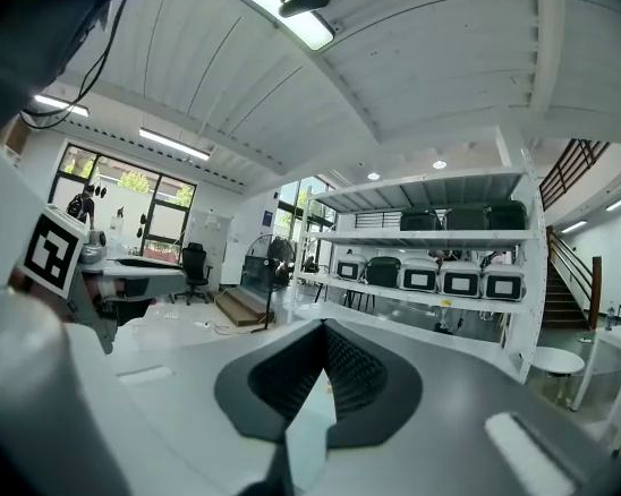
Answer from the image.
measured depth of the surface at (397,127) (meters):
1.627
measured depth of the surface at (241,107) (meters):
1.684
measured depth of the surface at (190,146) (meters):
2.118
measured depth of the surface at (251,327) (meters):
2.470
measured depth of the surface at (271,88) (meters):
1.386
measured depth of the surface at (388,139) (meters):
1.732
